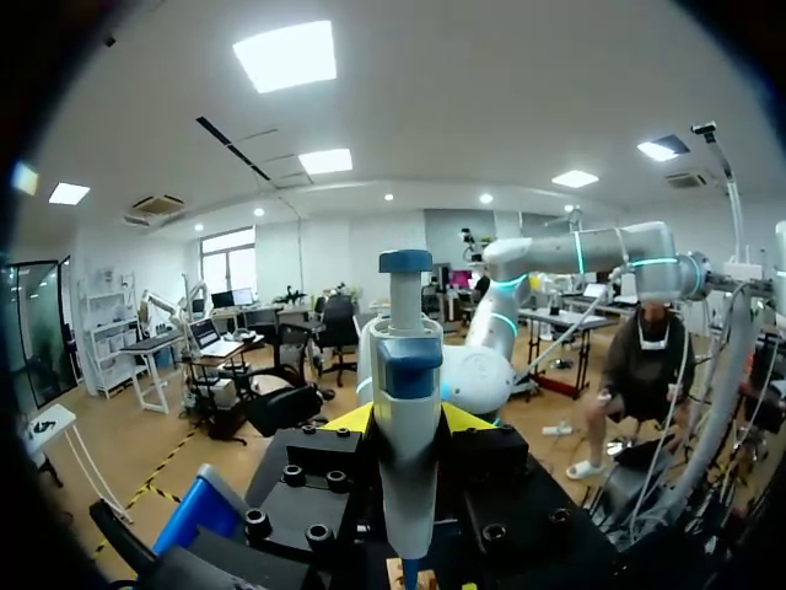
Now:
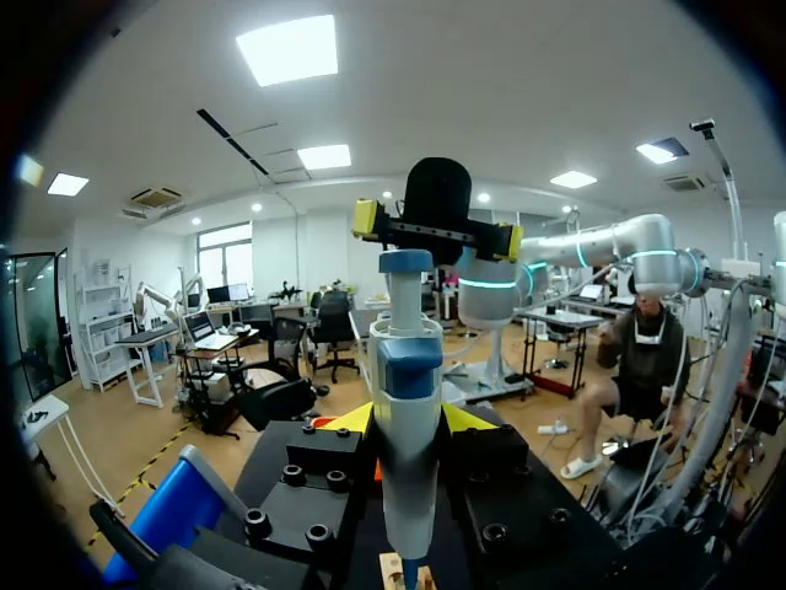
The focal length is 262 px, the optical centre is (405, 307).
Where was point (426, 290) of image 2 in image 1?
[430, 292]
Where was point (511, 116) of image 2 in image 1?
[511, 117]
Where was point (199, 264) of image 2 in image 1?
[203, 270]
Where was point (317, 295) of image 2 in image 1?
[321, 300]
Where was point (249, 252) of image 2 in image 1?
[253, 257]
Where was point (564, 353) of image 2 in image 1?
[568, 353]
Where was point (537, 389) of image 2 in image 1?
[541, 389]
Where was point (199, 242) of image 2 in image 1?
[202, 248]
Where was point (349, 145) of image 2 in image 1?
[350, 150]
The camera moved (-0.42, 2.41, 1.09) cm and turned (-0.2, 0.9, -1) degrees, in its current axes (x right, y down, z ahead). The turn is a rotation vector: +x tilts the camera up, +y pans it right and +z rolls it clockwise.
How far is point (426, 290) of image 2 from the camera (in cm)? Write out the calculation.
In image 1: (430, 292)
Lens distortion: small
With the camera's turn undone = (430, 292) rotated by (0.2, -0.9, 1) degrees = (426, 292)
Disparity in y = 292 − 290 = 2 px, too small to triangulate
Depth ≈ 501.0 cm
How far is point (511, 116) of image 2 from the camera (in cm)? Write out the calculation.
In image 1: (511, 117)
Lens distortion: too large to triangulate
Depth ≈ 182.5 cm
